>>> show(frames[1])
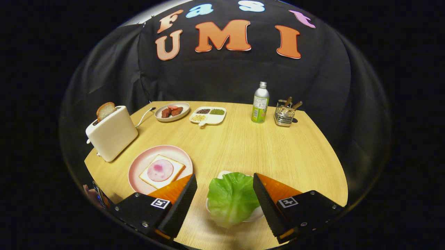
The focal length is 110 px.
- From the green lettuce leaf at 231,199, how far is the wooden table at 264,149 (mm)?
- 209 millimetres.
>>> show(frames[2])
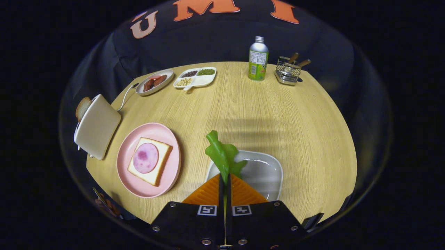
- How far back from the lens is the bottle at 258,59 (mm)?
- 271 millimetres.
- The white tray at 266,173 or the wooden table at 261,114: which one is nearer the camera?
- The white tray.
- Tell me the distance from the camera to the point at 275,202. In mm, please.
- 65 millimetres.
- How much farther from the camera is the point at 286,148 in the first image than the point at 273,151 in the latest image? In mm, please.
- 122 millimetres.
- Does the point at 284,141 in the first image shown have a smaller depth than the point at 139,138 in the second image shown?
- No.
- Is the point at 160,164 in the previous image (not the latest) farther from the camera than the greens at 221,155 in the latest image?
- Yes.
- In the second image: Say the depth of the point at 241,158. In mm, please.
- 209 millimetres.
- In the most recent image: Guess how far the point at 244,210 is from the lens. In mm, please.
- 60 millimetres.
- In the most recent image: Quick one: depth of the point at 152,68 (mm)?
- 699 millimetres.
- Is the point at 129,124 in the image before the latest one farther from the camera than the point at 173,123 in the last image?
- Yes.
